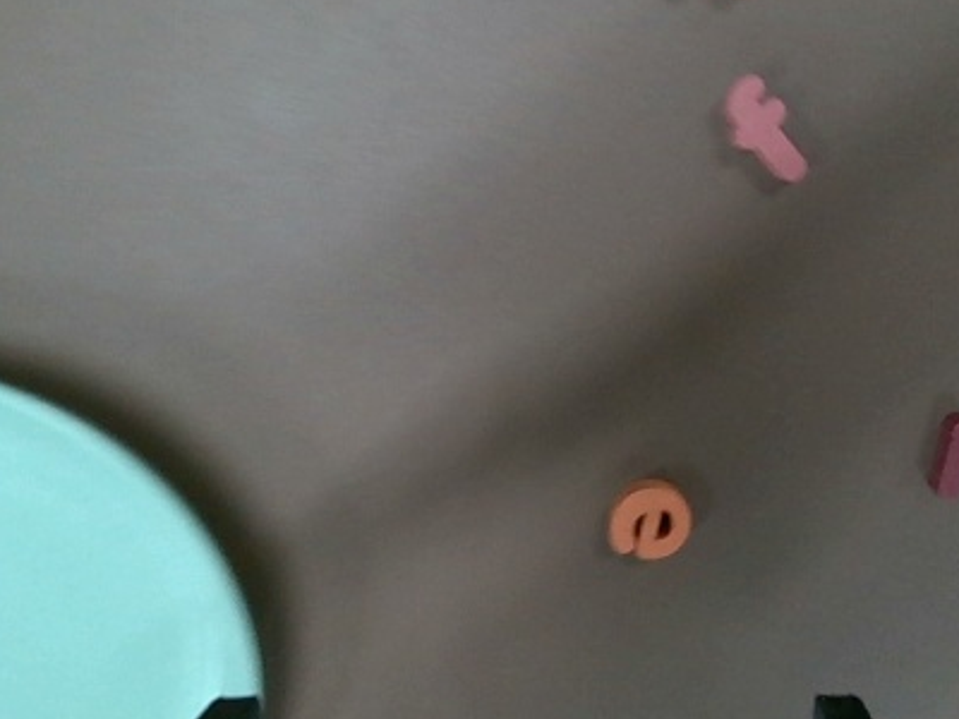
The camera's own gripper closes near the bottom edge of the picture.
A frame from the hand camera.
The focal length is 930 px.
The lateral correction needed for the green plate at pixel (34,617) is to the left.
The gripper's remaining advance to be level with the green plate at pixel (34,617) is 0.115 m.
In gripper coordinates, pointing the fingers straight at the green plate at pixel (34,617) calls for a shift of 0.163 m left and 0.025 m down.
